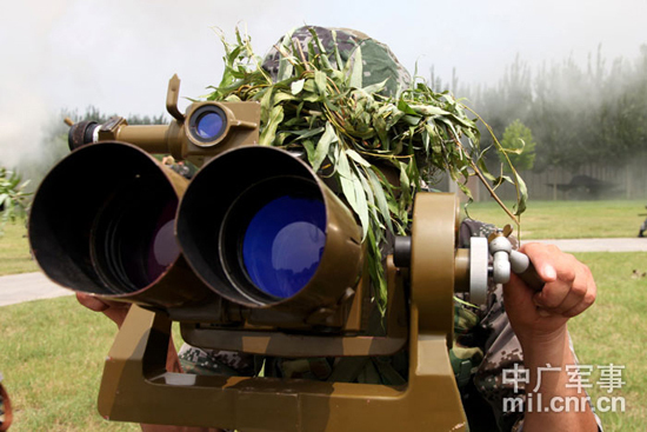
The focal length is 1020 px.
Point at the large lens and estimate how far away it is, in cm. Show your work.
Location: (285, 245)
Edges: (265, 292), (304, 198)
Apparent size = sqrt((304 - 265)**2 + (292 - 198)**2) = 102 px
Actual size ~ 9.3 cm
Distance from the camera = focal length * actual size / apparent size = 1020 * 9.3 / 102 = 93.0 cm
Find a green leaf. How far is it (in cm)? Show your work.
Location: (380, 198)
Edges: (371, 170), (392, 231)
Apparent size = sqrt((392 - 371)**2 + (231 - 170)**2) = 65 px
Actual size ~ 6.8 cm
Distance from the camera = focal length * actual size / apparent size = 1020 * 6.8 / 65 = 106.7 cm
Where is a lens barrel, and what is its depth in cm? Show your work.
Location: (268, 231)
Edges: (191, 186), (355, 280)
Apparent size = sqrt((355 - 191)**2 + (280 - 186)**2) = 189 px
Actual size ~ 16.9 cm
Distance from the camera = focal length * actual size / apparent size = 1020 * 16.9 / 189 = 91.2 cm
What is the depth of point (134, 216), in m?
0.957
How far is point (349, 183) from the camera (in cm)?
102.8
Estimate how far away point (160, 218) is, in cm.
95.8
